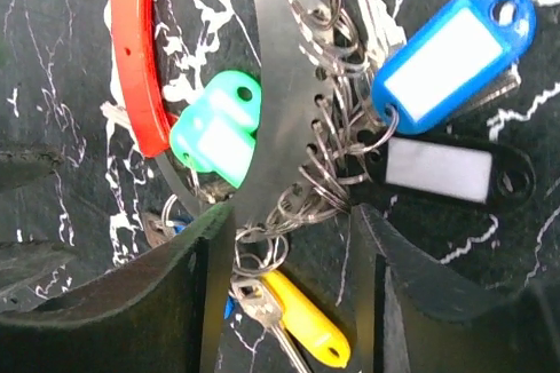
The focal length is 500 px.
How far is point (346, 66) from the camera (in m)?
0.144
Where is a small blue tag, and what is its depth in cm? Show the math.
Pixel: (474, 38)
Opposite edges: (425, 24), (483, 86)
Span in the image = √((483 − 425)² + (86 − 24)²) = 85 px
Real span ≈ 2.2 cm
Distance = focal length × real span / span in the image = 500 × 2.2 / 85 = 12.9 cm
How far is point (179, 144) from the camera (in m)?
0.187
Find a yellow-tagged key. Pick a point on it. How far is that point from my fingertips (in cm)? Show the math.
Where the fingertips would meet: pixel (289, 213), depth ≈ 14.9 cm
Yellow-tagged key: pixel (306, 322), depth ≈ 18.9 cm
Ahead = object depth − fingertip depth = 18.9 − 14.9 = 4.0 cm
Right of the fingertips ≈ 0.4 cm
Down from the fingertips ≈ 4.6 cm
Distance = √(ahead² + right² + down²) = √(4.0² + 0.4² + 4.6²) = 6.1 cm
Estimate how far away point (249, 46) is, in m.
0.164
